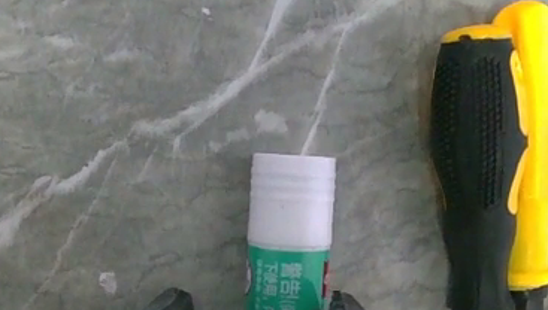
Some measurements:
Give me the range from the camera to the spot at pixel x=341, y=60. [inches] ~6.7 inches.
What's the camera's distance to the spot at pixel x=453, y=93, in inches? ~6.6 inches.
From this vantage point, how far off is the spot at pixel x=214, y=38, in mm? ~154 millimeters.
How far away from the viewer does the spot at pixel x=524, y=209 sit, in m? ~0.181 meters.
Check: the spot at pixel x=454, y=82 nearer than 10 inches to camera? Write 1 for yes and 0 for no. 1
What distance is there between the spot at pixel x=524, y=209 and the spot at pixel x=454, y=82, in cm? ~4.4 centimeters.
